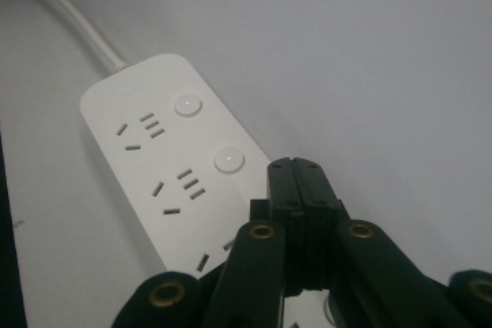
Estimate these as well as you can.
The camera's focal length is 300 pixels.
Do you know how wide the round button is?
0.6 in

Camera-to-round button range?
5.9 in

